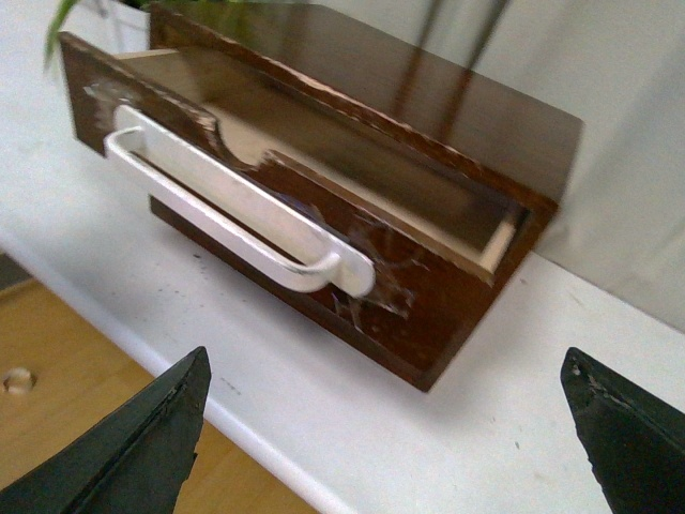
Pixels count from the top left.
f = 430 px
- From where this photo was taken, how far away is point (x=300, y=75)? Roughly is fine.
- 0.32 metres
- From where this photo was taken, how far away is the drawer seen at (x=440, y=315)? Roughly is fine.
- 0.23 metres
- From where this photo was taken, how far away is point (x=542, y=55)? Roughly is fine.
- 0.49 metres
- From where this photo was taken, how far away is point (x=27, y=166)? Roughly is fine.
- 0.48 metres
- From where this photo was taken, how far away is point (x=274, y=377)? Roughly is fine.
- 0.36 metres
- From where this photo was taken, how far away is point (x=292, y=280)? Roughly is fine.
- 0.22 metres
